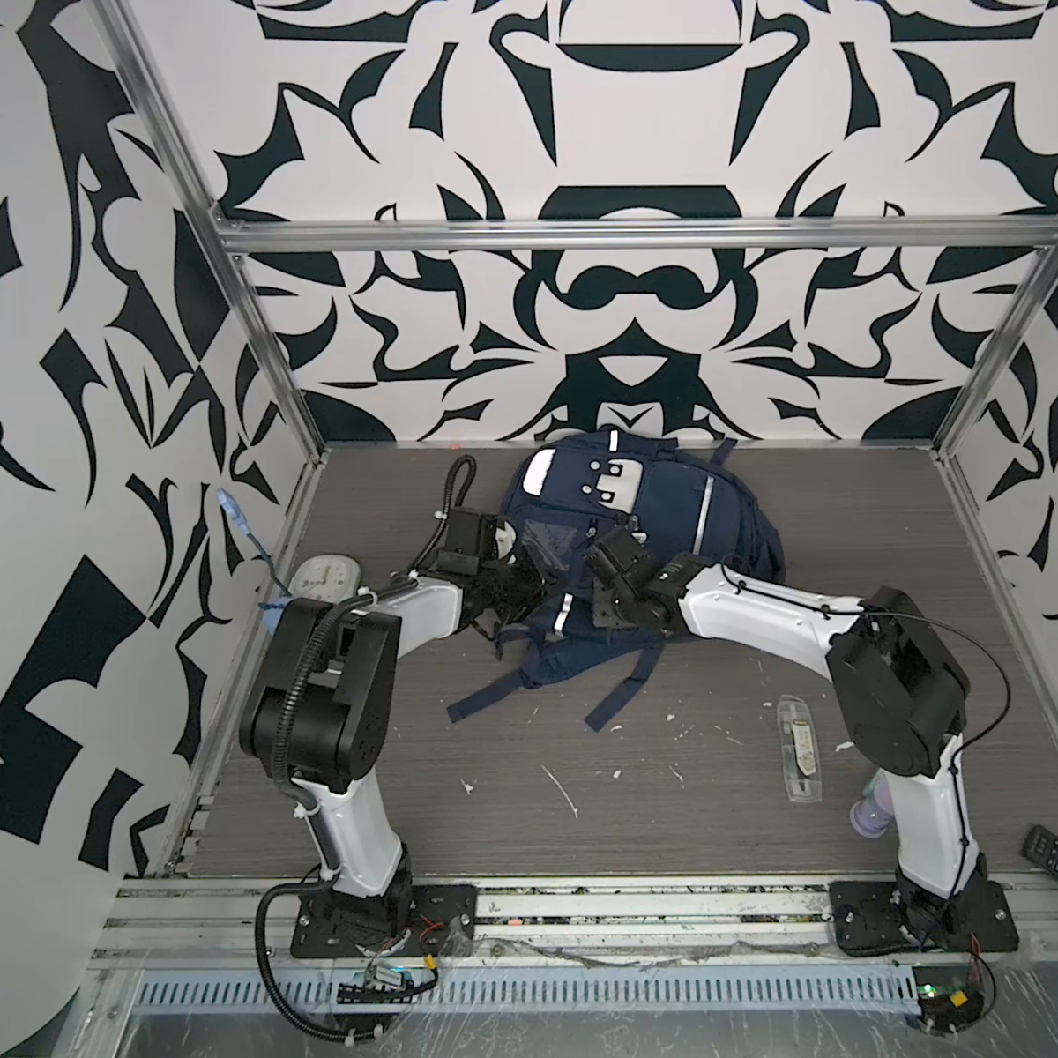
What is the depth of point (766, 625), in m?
0.608
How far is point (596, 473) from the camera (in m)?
1.093
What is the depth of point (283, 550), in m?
1.151
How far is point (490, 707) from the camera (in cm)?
92.1
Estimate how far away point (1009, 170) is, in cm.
91.4
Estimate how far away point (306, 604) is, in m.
0.536
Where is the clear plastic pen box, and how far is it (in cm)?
(801, 767), 85.4 cm
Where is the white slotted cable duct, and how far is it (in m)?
(490, 990), 0.715 m
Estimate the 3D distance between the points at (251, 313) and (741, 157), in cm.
76.1
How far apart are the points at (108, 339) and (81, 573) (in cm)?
26.7
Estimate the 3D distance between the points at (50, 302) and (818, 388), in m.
1.095
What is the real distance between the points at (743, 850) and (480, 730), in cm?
36.8
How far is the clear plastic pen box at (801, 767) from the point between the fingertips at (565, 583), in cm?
39.9
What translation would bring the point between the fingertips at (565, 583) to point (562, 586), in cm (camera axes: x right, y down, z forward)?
-0.3, 0.3, -2.1
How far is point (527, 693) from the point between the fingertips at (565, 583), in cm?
16.3
